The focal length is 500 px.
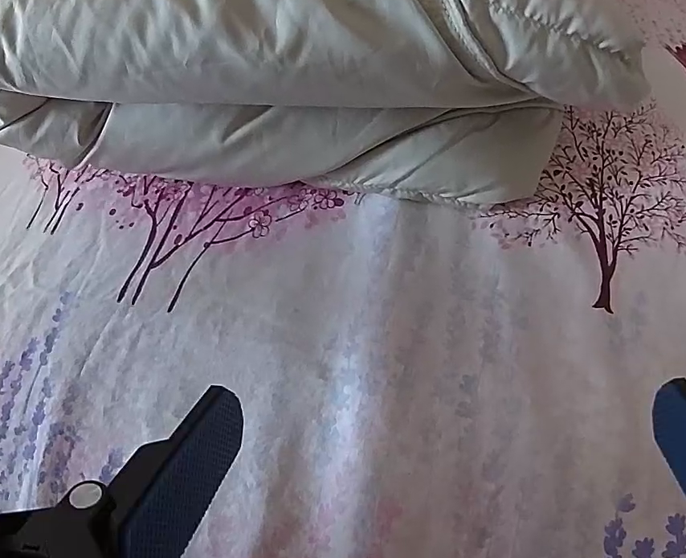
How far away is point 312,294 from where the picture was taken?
0.684ft

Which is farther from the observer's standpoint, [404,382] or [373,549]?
[404,382]

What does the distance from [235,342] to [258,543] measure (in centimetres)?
8.1

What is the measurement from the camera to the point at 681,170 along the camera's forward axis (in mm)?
209

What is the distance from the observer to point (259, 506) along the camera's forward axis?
0.545ft

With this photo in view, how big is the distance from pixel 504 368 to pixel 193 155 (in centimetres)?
15.1

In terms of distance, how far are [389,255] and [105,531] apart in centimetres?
16.4

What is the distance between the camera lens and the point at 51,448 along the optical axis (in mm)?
191

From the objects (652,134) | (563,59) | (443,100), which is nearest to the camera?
(563,59)

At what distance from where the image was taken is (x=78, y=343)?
215 mm

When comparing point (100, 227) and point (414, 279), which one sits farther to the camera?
point (100, 227)

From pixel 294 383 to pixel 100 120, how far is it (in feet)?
0.47

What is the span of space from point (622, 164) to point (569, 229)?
5.4 centimetres

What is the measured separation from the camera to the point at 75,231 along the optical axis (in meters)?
0.25

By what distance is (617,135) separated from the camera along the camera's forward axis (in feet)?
0.74

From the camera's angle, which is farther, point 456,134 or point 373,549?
point 456,134

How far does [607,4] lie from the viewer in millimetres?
124

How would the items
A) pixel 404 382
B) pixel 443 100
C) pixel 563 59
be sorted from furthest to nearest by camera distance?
pixel 404 382 → pixel 443 100 → pixel 563 59

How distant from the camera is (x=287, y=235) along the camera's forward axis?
0.742ft

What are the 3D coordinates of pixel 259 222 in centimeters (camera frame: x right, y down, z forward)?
(-4.0, -2.6, 23.2)

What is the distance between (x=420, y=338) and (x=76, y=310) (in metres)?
0.17

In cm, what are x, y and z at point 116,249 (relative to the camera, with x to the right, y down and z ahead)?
(-11.8, -1.3, 24.0)

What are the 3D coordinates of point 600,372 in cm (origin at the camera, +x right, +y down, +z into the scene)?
(9.6, 3.7, 16.9)
